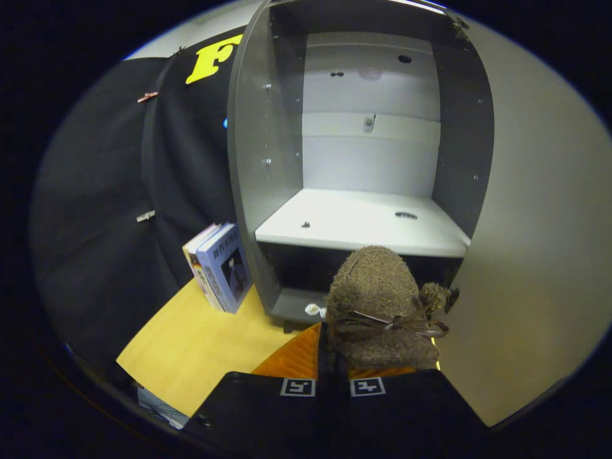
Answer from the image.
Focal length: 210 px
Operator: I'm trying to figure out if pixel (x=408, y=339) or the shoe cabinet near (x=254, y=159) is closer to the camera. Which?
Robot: Pixel (x=408, y=339) is closer to the camera.
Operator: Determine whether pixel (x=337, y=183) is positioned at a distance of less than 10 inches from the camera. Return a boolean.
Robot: False
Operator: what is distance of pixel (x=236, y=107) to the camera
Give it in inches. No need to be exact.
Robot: Close to 8 inches.
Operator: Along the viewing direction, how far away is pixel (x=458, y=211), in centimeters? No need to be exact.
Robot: Close to 30 centimeters.
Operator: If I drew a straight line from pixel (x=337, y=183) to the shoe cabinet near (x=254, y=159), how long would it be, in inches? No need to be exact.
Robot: 12 inches
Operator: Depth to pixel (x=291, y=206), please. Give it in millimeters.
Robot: It's 412 millimeters away.
